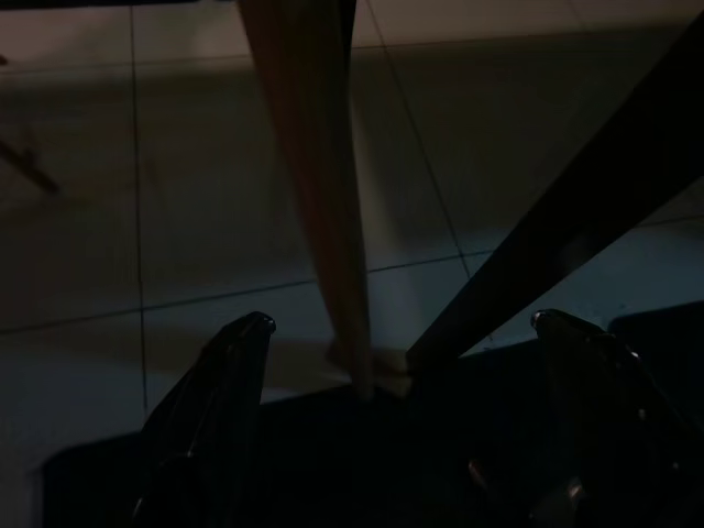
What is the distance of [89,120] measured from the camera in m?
0.877

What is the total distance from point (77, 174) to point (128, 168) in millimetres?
93

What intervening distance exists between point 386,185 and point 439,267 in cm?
20.1

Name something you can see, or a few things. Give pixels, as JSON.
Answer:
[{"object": "table leg", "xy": [314, 187]}]

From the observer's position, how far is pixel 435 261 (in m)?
0.833

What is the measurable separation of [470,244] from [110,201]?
2.256ft

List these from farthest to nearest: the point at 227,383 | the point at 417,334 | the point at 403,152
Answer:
the point at 403,152 > the point at 417,334 > the point at 227,383

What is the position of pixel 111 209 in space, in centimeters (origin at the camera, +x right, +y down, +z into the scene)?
(-46.2, -11.1, 81.5)

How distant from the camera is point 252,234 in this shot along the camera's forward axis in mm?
819

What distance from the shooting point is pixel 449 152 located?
3.073 feet

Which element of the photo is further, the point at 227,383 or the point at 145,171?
the point at 145,171

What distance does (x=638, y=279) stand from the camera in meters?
0.863

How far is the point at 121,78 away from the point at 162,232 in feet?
1.269

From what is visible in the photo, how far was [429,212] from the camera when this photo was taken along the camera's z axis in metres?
0.874

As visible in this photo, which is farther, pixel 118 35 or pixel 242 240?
pixel 118 35

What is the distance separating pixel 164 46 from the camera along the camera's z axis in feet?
3.181

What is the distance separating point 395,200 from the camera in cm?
87.6

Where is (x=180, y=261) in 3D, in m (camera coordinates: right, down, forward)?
(-0.318, -0.013, 0.786)
